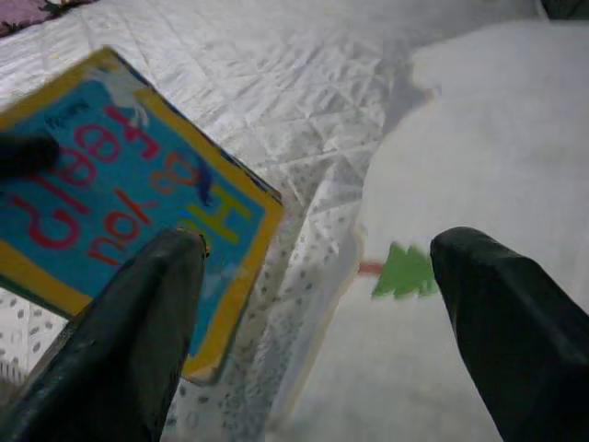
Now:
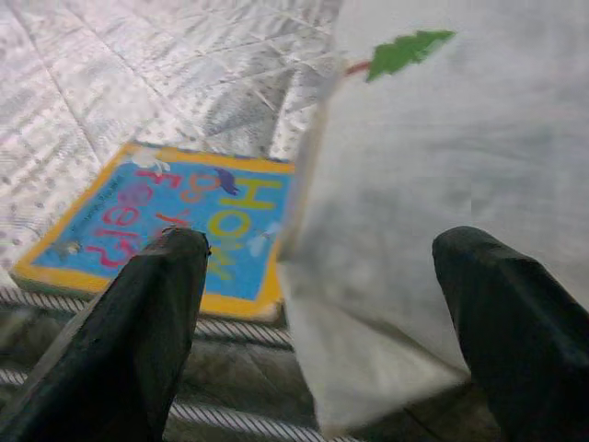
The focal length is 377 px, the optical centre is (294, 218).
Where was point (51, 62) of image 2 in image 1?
hidden
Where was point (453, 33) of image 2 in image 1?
hidden
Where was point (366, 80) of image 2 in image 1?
[373, 293]
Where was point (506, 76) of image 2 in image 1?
hidden
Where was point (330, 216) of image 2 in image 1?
[317, 418]
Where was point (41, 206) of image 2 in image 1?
hidden
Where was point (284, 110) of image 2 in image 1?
[313, 207]
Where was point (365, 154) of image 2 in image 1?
[356, 378]
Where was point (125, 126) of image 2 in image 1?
hidden
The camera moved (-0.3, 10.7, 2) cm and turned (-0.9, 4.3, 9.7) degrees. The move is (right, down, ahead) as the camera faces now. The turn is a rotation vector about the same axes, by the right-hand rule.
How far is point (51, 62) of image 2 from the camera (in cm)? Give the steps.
In image 1: hidden, so can't triangulate
Depth: about 57.3 cm
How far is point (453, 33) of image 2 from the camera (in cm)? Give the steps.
In image 1: hidden, so can't triangulate
Depth: about 18.9 cm
